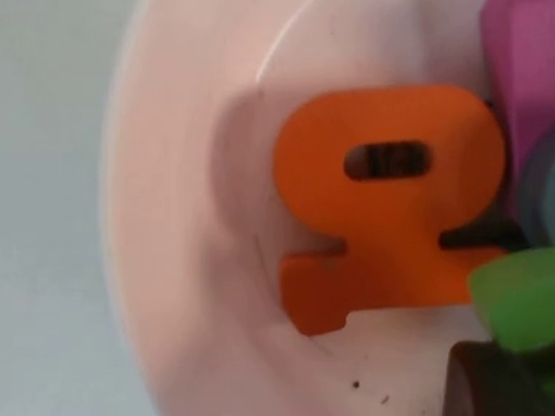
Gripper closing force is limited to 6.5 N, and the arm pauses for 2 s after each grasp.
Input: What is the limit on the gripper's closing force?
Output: 6.5 N
Input: depth from camera for the point at (x=544, y=158)
[cm]
Output: around 13.5 centimetres
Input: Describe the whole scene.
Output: A pale pink, round-edged container sits on a light grey surface. Inside it is a flat orange piece shaped like a letter R lying on its side, with purple, bluish-grey and bright green objects partly in view at the right. A dark object shows at the bottom right, and the image is slightly blurry.
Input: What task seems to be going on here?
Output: It looks like small colorful pieces are being picked from or placed into a bowl.
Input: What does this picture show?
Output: It shows a close-up of a pale pink bowl or dish holding an orange letter-shaped piece and a few other colorful objects.
